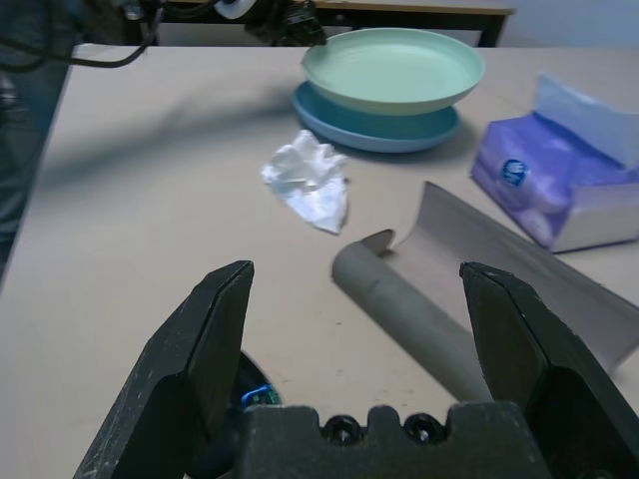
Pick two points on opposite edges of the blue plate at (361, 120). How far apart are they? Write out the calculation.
Actual span ≈ 15.9 cm
Endpoints: (295, 109), (450, 136)
Apparent span = sqrt((450 - 295)^2 + (136 - 109)^2) = 157 px
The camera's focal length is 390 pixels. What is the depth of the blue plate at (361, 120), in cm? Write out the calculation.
Distance from the camera = focal length * actual span / apparent span = 390 * 15.9 / 157 = 39.5 cm
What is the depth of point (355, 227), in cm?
30.4
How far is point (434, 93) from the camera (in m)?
0.42
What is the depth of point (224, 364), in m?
0.10
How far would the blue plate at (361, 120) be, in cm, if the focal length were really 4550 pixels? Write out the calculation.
Distance from the camera = focal length * actual span / apparent span = 4550 * 15.9 / 157 = 460.8 cm
